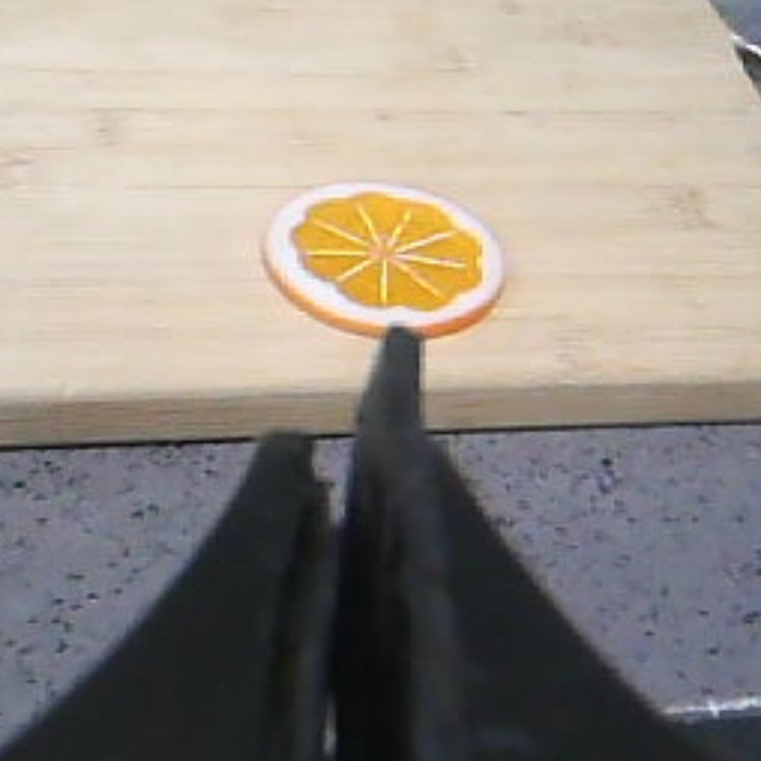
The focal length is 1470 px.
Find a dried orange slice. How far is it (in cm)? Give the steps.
Location: (373, 259)
Edges: (265, 259), (501, 259)
Span in the image = 501 − 265 = 236 px
Actual span ≈ 5.7 cm
Distance from the camera = focal length × actual span / span in the image = 1470 × 5.7 / 236 = 35.5 cm
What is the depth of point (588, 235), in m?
0.374
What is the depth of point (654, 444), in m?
0.338
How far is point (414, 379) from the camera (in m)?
0.129
